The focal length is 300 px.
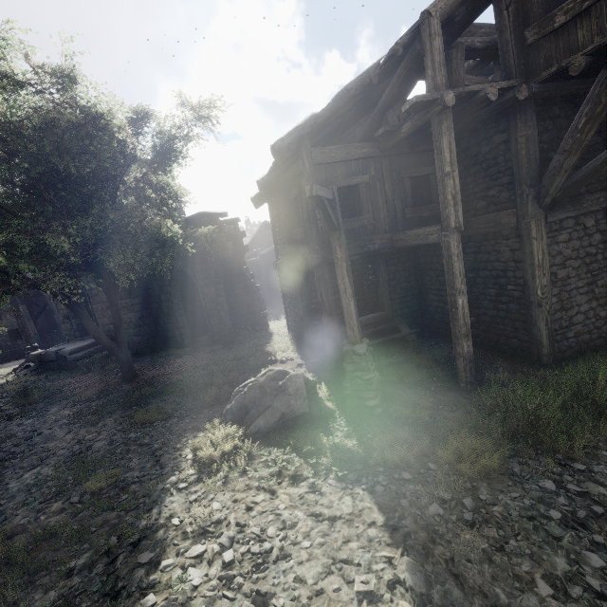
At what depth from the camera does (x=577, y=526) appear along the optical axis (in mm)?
3830

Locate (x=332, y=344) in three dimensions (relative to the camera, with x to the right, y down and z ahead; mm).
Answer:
(865, 1234, 9078)

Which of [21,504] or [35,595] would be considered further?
[21,504]

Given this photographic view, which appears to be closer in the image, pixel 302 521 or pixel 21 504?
pixel 302 521

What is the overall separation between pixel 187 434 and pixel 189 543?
3.07m

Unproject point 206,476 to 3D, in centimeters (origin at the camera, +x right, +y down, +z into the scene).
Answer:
(-177, 315, 552)

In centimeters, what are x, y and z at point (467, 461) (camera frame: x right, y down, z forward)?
(265, 256, 492)

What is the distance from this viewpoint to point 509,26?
22.5ft

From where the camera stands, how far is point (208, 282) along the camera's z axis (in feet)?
51.1

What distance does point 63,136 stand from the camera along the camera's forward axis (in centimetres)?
768

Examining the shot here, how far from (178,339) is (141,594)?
1454cm

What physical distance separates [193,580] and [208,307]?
13221 millimetres

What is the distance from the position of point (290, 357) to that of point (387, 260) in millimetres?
5303

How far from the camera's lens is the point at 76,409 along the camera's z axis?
9602mm

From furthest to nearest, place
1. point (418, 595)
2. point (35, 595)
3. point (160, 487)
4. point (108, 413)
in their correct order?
point (108, 413), point (160, 487), point (35, 595), point (418, 595)

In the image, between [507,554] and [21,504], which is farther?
[21,504]

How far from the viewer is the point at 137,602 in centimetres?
351

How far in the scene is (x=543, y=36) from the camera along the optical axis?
6414mm

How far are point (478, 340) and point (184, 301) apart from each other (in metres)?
16.8

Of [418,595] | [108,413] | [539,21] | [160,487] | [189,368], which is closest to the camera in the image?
[418,595]

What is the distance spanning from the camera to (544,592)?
10.6ft

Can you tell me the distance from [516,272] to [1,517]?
39.5 ft

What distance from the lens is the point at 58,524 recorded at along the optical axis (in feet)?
16.1
